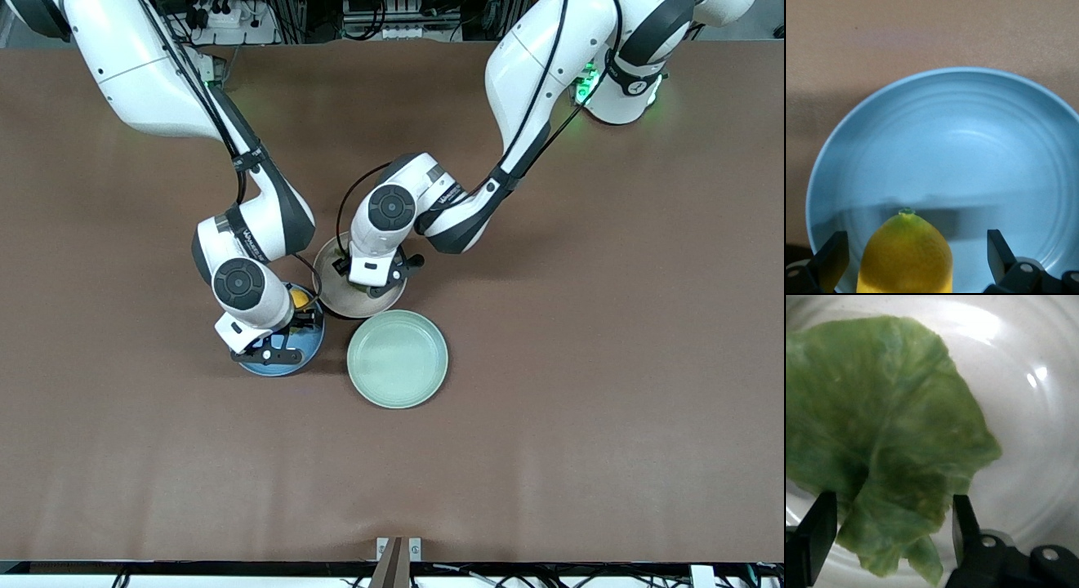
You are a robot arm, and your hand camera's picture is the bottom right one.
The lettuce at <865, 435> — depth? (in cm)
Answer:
roughly 13.5 cm
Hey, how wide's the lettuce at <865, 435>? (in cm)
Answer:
roughly 8.5 cm
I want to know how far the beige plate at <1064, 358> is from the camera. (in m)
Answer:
roughly 0.142 m
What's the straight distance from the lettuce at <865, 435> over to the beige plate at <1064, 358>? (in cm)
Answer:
roughly 9.1 cm
